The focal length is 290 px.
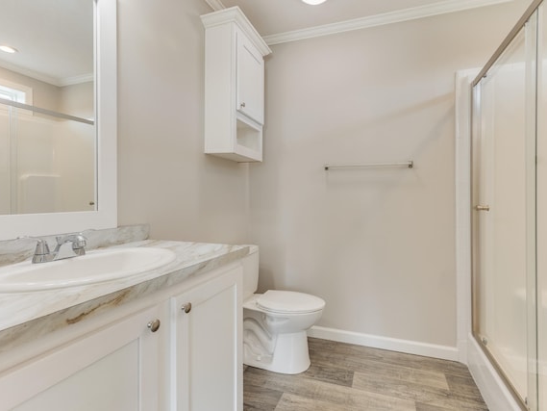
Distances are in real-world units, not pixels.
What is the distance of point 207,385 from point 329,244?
143 centimetres

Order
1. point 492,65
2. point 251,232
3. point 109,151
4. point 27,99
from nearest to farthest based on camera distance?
point 27,99
point 109,151
point 492,65
point 251,232

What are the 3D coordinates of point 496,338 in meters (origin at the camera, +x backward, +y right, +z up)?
(-1.58, 1.27, -0.75)

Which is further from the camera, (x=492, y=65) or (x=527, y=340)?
(x=492, y=65)

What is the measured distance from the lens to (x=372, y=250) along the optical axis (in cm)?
208

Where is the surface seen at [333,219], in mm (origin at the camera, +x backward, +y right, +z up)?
(-2185, 463, -111)

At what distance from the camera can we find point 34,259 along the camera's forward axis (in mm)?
894

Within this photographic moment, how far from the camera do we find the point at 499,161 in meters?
1.60

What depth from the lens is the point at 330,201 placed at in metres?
2.19

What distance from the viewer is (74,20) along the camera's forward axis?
1146 mm

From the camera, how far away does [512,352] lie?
4.65 ft

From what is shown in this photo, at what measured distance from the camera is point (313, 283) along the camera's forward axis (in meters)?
2.25

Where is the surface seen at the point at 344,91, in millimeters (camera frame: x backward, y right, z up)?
(-2153, 545, 862)

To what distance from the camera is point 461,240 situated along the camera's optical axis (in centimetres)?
186

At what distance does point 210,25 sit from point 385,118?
132cm

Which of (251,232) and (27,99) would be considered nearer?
(27,99)

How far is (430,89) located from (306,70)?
923 mm

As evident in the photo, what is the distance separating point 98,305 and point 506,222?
1899mm

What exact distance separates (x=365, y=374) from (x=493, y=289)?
0.93m

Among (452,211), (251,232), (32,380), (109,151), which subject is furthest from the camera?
(251,232)

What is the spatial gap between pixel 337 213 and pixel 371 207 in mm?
251

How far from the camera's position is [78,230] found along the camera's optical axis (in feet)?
3.65

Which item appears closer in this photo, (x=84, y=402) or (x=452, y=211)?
(x=84, y=402)
